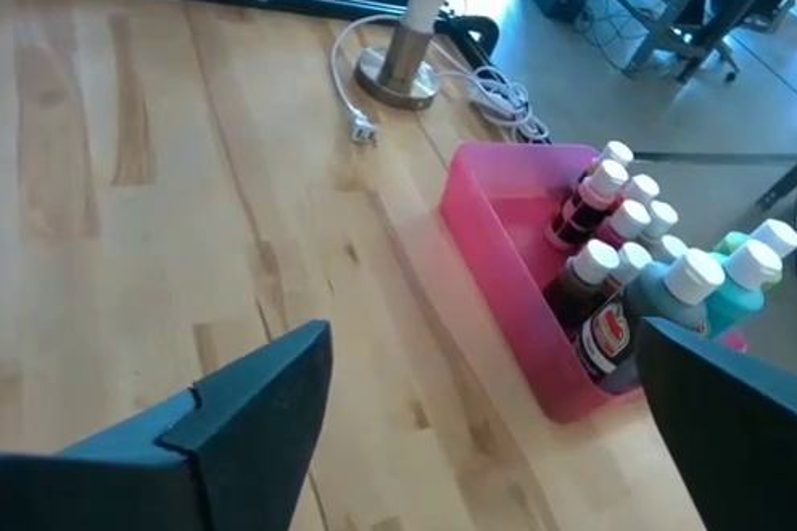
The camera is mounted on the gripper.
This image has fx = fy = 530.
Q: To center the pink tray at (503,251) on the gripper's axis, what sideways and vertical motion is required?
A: 3.2 cm to the right, then 8.8 cm down
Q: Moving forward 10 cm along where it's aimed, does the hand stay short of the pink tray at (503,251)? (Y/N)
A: Y
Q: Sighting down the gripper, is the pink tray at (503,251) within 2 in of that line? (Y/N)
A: N
